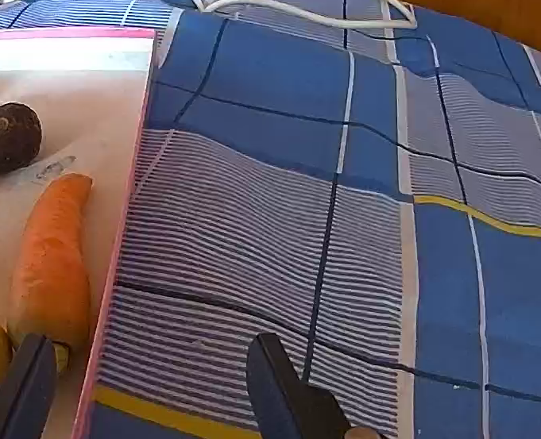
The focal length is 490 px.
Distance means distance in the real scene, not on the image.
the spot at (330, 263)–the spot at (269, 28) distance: 218 mm.
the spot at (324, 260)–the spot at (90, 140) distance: 137 mm.
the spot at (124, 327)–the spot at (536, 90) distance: 412 mm.
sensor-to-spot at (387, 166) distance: 280 mm.
